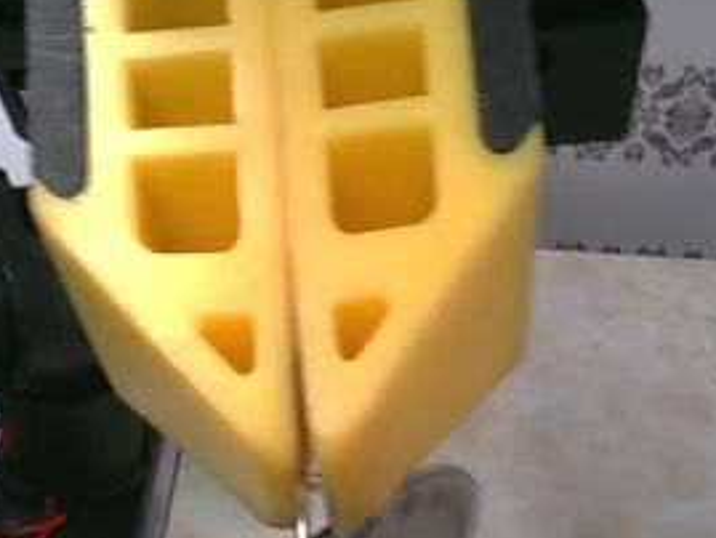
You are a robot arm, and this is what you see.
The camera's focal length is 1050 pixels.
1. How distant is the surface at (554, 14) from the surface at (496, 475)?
Approximately 36.7 cm
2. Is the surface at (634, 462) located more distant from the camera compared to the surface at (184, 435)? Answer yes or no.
Yes
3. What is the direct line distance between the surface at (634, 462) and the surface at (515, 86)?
Approximately 44.1 cm
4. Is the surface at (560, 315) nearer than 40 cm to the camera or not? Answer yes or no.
No
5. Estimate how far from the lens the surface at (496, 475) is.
Approximately 49.6 cm
